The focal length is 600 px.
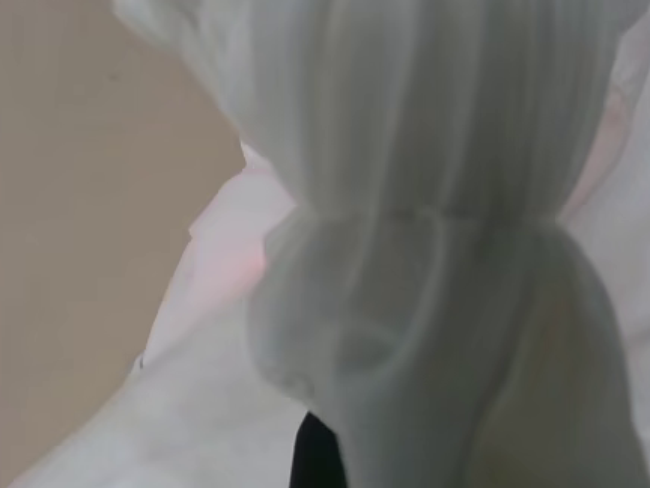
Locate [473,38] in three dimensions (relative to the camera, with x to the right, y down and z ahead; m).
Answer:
(0.025, -0.034, 0.100)

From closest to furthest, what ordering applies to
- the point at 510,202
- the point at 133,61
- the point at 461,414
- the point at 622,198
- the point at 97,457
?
the point at 461,414 < the point at 510,202 < the point at 622,198 < the point at 97,457 < the point at 133,61

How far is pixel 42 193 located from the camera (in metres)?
0.240

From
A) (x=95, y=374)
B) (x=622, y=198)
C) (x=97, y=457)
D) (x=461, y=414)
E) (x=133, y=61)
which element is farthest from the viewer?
(x=133, y=61)

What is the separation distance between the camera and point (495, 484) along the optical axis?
0.062 m

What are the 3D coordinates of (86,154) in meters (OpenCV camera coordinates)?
(-0.093, -0.035, 0.239)

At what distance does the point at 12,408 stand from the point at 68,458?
5.3 cm

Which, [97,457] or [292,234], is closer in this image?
[292,234]

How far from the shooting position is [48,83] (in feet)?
0.854

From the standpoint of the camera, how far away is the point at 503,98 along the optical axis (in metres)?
0.100

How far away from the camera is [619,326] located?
0.411 ft

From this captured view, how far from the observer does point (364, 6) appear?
0.103 meters

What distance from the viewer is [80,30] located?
264mm

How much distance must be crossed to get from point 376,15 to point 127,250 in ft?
0.474

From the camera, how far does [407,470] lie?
0.205 feet

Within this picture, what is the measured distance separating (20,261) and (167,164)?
70 millimetres

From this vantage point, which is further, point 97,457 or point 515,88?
point 97,457

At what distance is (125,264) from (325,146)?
134mm

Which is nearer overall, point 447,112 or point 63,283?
point 447,112

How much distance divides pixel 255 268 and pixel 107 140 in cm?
10.9

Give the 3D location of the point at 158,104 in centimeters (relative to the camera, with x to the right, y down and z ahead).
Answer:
(-6.4, -5.3, 23.4)

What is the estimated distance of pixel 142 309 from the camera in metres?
0.204

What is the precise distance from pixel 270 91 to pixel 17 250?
0.165 meters
